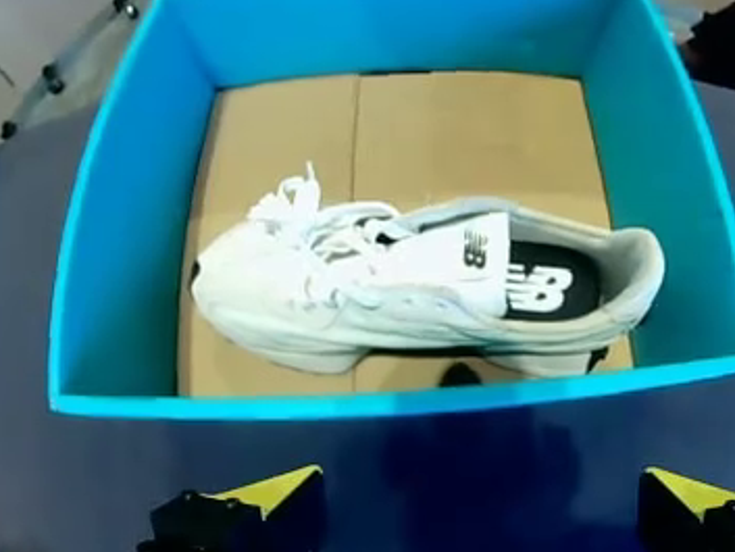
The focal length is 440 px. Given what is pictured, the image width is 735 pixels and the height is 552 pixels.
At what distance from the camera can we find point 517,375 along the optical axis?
29.0 centimetres

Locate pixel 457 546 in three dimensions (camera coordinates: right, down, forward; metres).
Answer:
(0.054, 0.191, 0.264)

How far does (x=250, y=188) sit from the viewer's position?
35.5 cm

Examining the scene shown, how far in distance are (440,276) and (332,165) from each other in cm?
18.4

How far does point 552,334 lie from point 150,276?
27.3 cm

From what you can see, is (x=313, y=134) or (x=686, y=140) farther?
(x=313, y=134)

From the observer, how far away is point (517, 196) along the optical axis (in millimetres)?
331

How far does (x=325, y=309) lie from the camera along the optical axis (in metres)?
0.233

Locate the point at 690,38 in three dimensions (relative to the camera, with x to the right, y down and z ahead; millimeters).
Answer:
(901, -770, 921)

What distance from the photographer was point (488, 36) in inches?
12.84

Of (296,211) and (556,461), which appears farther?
(556,461)

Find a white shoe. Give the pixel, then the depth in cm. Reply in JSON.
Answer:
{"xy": [417, 290], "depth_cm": 20.4}

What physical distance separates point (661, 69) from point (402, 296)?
22.9cm

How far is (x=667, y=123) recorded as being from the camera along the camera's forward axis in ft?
0.737

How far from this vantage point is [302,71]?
374 millimetres

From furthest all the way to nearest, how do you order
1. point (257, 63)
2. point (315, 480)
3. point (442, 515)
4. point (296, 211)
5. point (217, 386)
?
point (257, 63) > point (217, 386) > point (442, 515) > point (296, 211) > point (315, 480)

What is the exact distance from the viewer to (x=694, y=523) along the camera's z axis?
0.058 metres

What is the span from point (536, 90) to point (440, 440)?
314 mm
